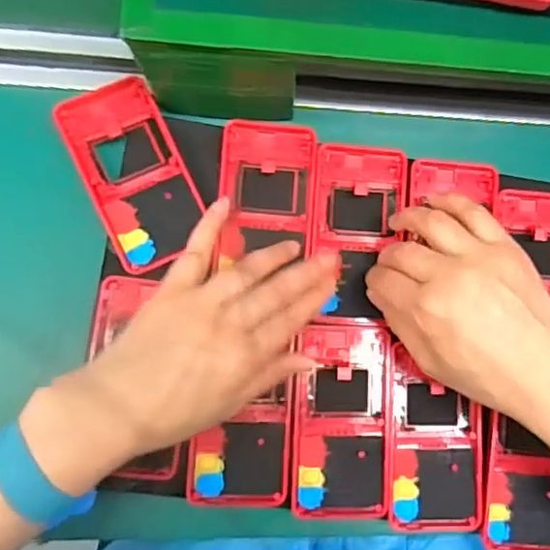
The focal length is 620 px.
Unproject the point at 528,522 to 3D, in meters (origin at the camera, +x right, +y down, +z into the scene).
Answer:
(0.170, 0.166, 0.389)

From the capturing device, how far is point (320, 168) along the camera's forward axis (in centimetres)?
42.7

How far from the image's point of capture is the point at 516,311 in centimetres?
31.7

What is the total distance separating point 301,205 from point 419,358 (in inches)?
5.60

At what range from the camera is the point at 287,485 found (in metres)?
0.40

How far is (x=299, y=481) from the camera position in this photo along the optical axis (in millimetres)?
395

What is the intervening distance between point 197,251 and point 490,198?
202mm

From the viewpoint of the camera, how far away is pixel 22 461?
0.35m

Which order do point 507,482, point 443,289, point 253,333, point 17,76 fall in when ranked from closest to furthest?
point 443,289 < point 253,333 < point 507,482 < point 17,76

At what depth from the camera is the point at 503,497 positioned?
1.285ft

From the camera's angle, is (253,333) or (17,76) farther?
(17,76)

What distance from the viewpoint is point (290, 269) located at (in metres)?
0.38

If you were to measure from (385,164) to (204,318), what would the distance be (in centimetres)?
17.4

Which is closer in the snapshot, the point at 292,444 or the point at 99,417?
the point at 99,417

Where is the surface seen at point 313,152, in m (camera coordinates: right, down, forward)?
(0.028, -0.082, 0.424)

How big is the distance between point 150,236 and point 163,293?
0.07 meters

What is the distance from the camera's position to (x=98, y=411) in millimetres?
346

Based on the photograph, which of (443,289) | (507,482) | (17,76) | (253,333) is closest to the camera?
(443,289)

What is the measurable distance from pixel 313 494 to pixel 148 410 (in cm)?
12.4

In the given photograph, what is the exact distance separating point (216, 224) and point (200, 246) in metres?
0.02

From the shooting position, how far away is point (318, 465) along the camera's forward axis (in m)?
0.40

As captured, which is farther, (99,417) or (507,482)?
(507,482)

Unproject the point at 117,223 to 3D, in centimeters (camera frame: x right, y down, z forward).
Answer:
(-9.8, -3.2, 42.4)
